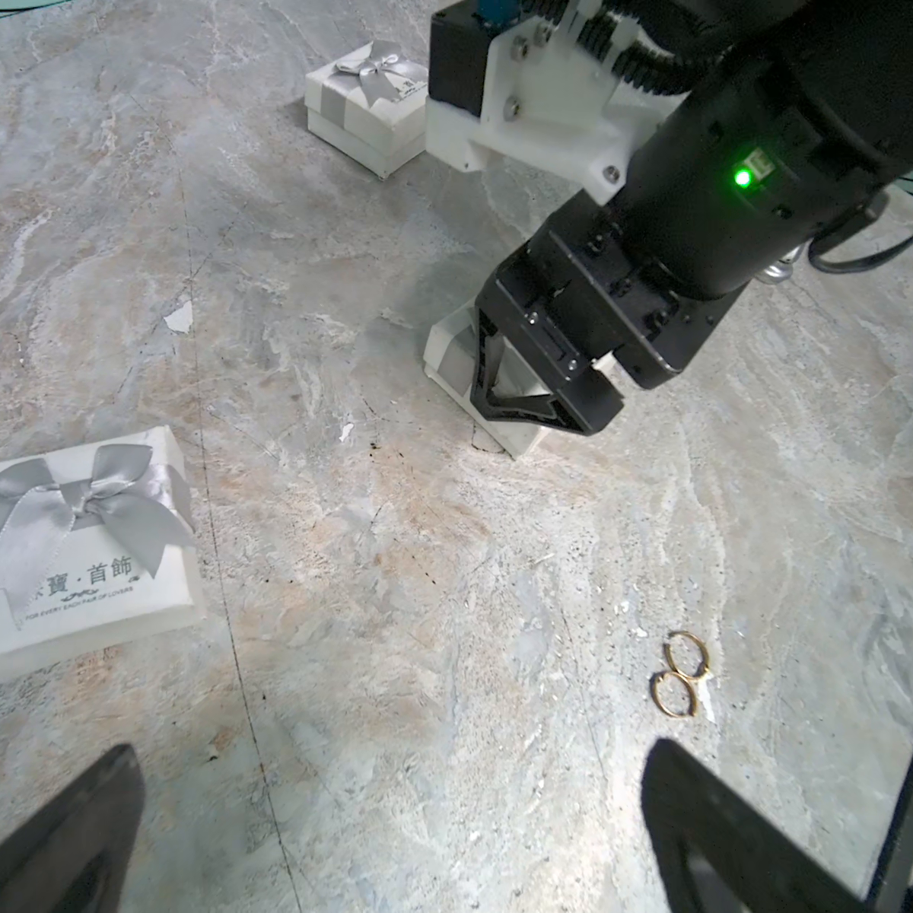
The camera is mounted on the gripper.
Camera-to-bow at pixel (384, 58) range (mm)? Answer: roughly 354 mm
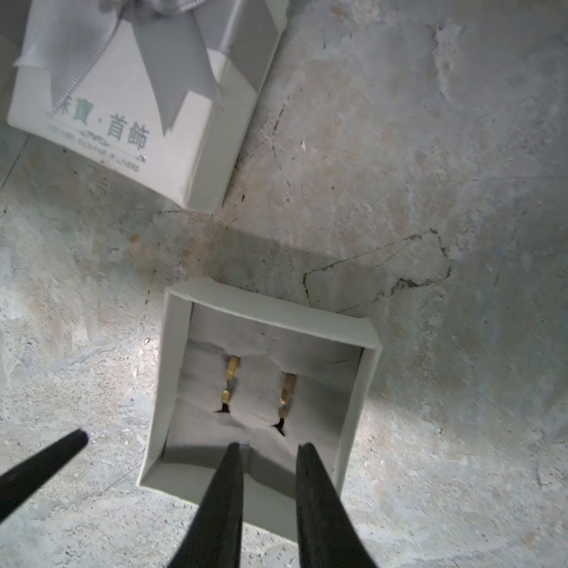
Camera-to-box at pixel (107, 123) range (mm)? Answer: roughly 102 mm
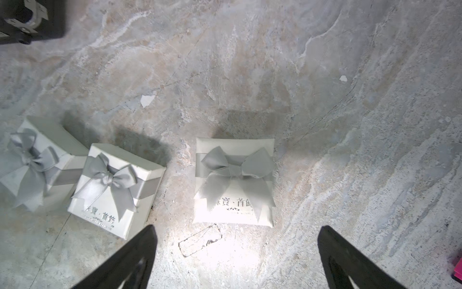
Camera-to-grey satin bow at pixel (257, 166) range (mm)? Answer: roughly 146 mm
